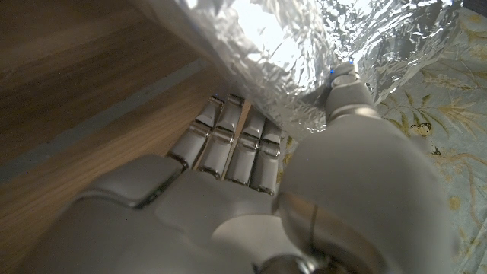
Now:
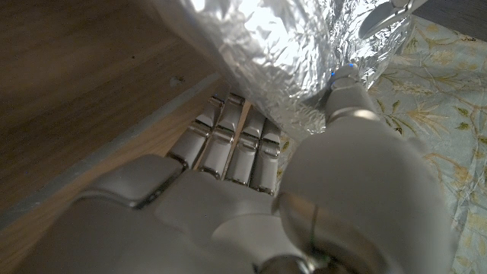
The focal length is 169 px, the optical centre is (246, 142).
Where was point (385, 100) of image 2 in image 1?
[414, 92]
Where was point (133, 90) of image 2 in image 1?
[149, 42]
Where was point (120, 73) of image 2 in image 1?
[136, 18]
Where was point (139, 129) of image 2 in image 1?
[152, 90]
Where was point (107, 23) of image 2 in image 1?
out of view
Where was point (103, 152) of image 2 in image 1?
[114, 111]
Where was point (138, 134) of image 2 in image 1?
[150, 96]
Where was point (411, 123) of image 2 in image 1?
[442, 119]
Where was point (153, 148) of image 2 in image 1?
[165, 116]
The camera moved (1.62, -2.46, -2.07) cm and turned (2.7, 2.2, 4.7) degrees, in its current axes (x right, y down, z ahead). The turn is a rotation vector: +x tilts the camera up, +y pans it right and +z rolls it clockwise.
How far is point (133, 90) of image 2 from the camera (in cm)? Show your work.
Match in image 1: (149, 42)
Lens distortion: small, but non-square pixels can throw off triangulation
Estimated depth ≈ 20.8 cm
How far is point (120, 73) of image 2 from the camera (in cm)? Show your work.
Match in image 1: (136, 18)
Lens distortion: small, but non-square pixels can throw off triangulation
Estimated depth ≈ 18.7 cm
